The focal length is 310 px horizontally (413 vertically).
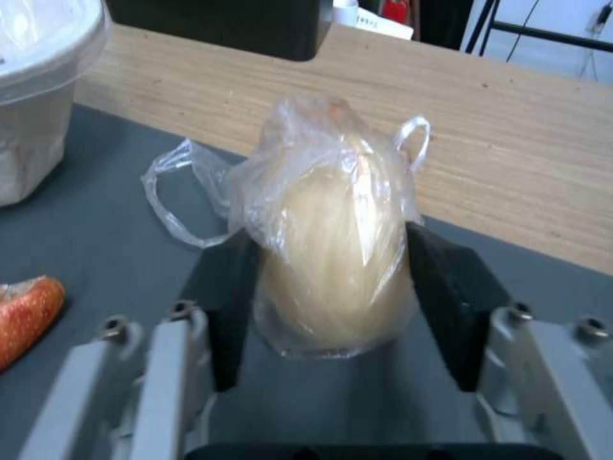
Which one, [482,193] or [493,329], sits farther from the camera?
[482,193]

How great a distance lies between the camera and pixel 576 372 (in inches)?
2.48

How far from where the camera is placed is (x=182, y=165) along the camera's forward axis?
19.5 centimetres

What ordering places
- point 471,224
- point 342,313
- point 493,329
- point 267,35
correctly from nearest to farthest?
point 493,329 < point 342,313 < point 471,224 < point 267,35

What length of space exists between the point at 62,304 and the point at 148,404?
10.8 cm

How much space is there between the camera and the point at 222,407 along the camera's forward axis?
11.5 centimetres

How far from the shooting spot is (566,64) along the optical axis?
6.372ft

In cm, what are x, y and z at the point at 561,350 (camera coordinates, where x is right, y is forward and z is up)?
(5.5, 6.7, -2.0)

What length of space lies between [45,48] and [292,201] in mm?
120

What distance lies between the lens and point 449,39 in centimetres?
201.7

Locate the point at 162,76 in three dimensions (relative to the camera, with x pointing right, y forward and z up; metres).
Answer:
(-0.125, 0.264, 0.099)

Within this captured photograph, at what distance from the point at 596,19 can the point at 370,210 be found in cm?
249.8

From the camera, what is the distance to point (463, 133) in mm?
242

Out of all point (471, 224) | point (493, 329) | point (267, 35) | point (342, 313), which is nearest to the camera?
point (493, 329)

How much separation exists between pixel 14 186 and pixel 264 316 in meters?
0.15

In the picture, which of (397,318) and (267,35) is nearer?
(397,318)

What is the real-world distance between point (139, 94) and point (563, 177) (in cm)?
31.9

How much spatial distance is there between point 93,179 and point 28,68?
65 millimetres

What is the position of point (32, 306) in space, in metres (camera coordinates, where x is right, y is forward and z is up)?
(-0.106, 0.118, -0.022)

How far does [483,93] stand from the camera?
0.939 ft

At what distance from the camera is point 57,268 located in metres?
0.15

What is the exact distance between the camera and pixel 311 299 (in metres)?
0.11

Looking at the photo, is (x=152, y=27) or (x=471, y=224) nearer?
(x=471, y=224)
